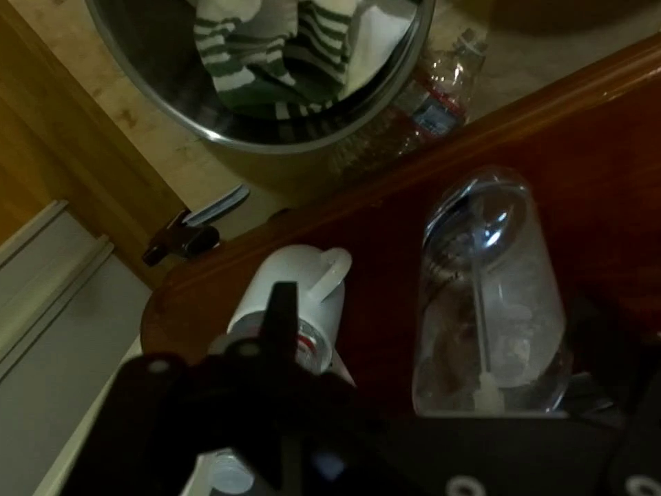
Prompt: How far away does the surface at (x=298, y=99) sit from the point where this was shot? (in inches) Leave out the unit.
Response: 16.1

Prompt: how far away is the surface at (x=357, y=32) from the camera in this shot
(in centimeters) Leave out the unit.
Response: 39.3

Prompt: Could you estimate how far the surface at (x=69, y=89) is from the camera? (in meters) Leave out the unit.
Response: 1.601

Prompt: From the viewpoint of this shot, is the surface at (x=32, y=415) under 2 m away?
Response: Yes

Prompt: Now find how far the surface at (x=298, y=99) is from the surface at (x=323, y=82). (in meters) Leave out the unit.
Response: 0.025

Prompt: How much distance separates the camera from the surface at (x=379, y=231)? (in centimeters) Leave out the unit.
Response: 42.6

